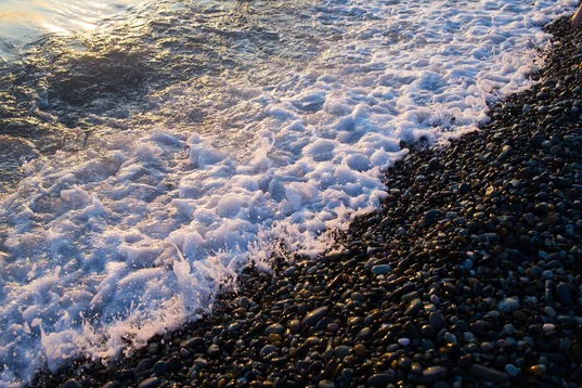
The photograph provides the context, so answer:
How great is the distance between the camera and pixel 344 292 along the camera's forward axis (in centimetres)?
393

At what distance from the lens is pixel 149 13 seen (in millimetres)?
9728

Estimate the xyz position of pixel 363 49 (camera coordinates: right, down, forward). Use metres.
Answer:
(1.33, -2.65, 8.55)

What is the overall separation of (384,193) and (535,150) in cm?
161

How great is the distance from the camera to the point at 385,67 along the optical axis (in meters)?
7.95

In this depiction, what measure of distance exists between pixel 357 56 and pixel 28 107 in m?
5.38

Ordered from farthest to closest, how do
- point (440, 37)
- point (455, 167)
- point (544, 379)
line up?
point (440, 37) → point (455, 167) → point (544, 379)

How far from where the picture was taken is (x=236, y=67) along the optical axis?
8037 millimetres

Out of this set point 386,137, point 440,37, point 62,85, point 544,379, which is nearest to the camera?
point 544,379

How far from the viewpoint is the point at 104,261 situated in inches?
183

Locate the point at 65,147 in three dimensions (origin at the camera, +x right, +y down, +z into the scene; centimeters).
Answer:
(-298, -61, 611)

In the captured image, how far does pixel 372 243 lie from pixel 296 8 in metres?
7.35

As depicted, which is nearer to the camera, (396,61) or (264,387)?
(264,387)

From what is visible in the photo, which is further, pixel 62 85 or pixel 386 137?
pixel 62 85

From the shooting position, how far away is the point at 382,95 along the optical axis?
23.4 feet

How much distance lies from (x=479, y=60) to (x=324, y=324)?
20.3ft

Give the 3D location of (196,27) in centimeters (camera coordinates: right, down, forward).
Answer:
(-188, -331, 923)

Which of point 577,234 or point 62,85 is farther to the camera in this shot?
point 62,85

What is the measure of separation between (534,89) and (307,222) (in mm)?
4015

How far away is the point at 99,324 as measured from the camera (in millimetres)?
4082

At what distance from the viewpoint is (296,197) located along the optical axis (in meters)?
5.32

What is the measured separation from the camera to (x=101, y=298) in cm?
429

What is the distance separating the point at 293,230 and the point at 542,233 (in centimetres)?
229
